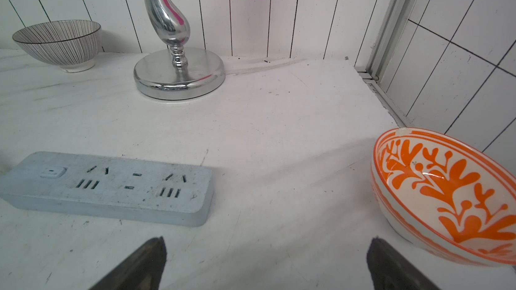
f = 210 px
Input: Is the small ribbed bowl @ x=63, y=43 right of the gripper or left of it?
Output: left
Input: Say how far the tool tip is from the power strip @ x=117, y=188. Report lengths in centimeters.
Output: Around 15.8cm, I'd say.
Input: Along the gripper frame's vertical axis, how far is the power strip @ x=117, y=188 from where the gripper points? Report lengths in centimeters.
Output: Move 3.5cm down.
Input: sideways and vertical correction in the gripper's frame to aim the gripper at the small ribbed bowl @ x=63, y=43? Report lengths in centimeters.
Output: Move the gripper 31.3cm left and 5.8cm up.
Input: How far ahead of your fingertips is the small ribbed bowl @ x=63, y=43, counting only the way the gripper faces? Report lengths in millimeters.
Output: 273mm ahead.
